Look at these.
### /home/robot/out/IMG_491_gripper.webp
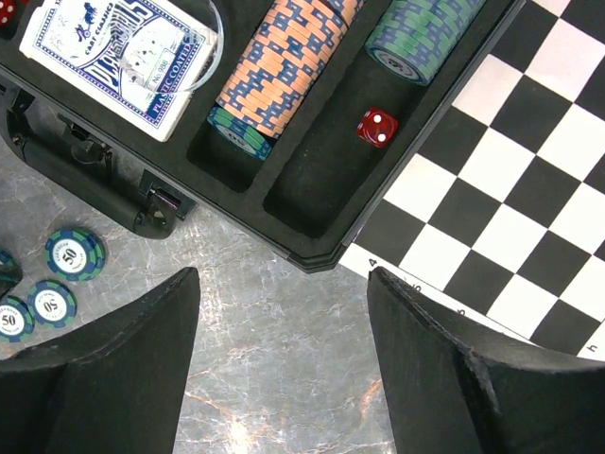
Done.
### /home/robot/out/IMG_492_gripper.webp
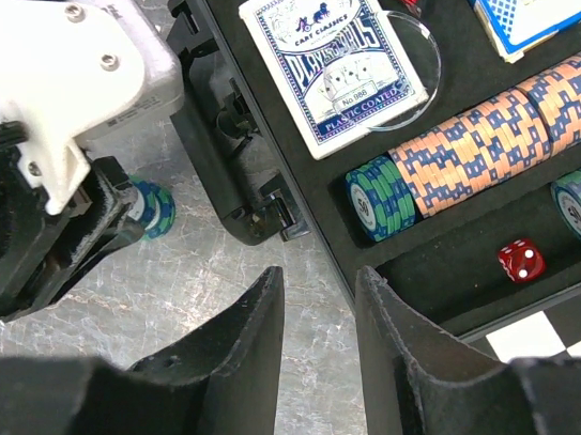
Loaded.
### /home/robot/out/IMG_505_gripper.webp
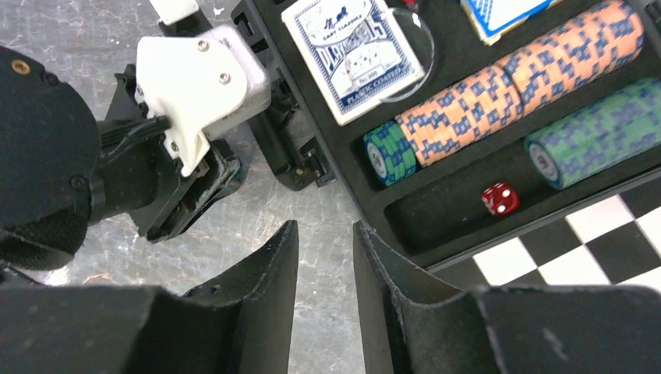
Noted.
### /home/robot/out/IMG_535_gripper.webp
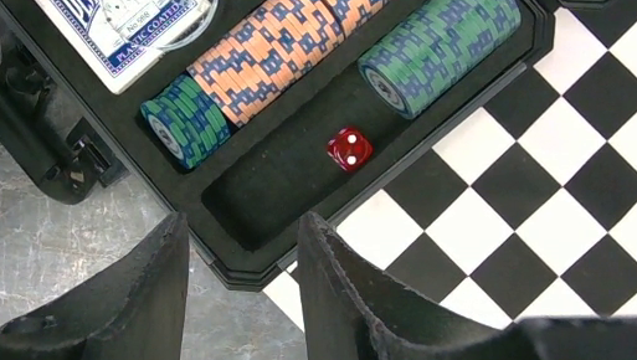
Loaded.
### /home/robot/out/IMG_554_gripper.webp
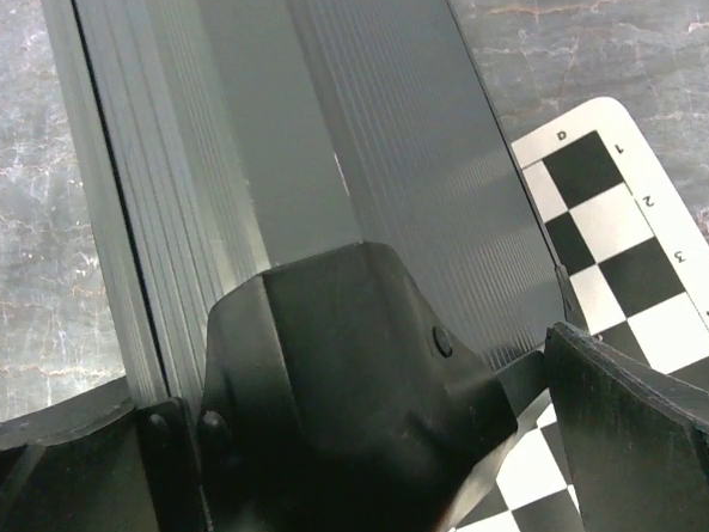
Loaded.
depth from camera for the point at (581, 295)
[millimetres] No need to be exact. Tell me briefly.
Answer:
The point at (581, 295) sits 301 millimetres from the camera.
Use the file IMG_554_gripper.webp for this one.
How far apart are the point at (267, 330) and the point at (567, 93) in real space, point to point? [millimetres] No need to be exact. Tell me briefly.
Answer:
Straight-line distance, the point at (267, 330) to the point at (567, 93): 295 millimetres.
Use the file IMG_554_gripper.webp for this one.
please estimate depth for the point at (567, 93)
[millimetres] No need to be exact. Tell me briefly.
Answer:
The point at (567, 93) has a depth from the camera of 317 millimetres.
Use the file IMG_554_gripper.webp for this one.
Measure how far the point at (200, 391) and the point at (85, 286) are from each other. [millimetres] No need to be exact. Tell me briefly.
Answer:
The point at (85, 286) lies at a distance from the point at (200, 391) of about 380 millimetres.
